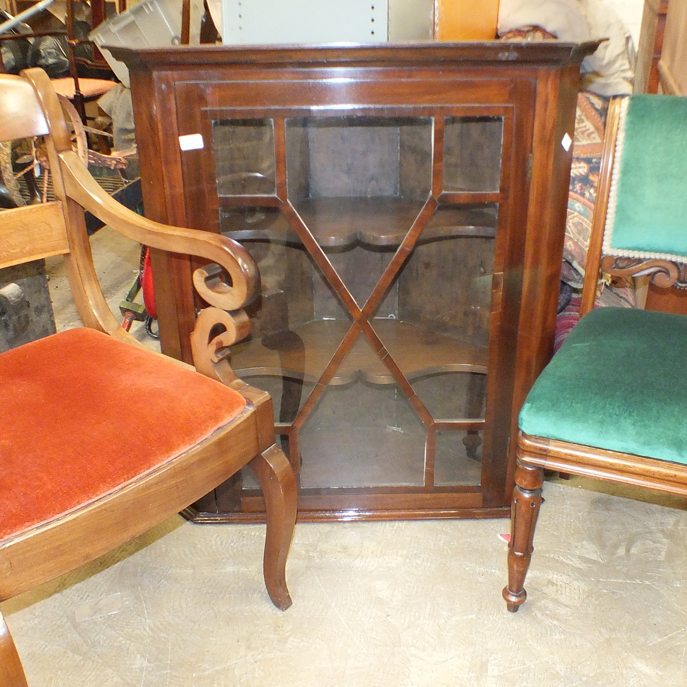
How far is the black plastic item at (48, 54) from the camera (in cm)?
455.9
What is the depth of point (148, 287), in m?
2.395
